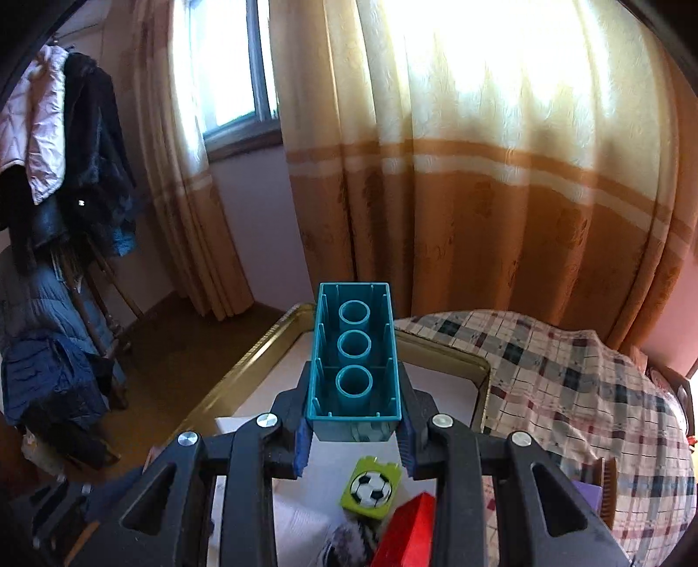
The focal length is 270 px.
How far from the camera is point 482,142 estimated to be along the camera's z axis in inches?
15.70

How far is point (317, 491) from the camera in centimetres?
16.5

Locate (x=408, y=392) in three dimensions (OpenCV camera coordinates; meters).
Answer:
(0.020, 0.033, 0.091)

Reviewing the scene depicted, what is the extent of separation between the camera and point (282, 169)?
2.566 ft

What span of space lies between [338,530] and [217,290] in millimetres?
1250

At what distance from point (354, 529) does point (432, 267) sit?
0.530 m

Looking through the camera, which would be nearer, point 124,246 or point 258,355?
point 258,355

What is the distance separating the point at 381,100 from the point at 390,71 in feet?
0.222

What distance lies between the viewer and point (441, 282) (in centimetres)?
59.9

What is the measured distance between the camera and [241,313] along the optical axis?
4.421 feet

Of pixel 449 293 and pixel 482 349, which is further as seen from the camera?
pixel 449 293

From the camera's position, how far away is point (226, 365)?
3.561 ft

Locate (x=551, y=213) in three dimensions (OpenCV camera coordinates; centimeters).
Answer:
(38.3, -16.6, 39.2)

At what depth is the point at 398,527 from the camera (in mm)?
119

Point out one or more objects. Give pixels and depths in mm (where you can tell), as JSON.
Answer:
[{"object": "green football cube", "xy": [372, 484], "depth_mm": 145}, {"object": "checked tablecloth", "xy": [566, 384], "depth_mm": 210}, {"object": "purple block", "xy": [586, 495]}, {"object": "teal building brick", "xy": [355, 358], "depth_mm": 96}, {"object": "red brick", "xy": [410, 531]}]

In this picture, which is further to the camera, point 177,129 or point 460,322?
point 177,129

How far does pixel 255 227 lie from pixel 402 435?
1072 mm

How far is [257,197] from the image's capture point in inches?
35.92
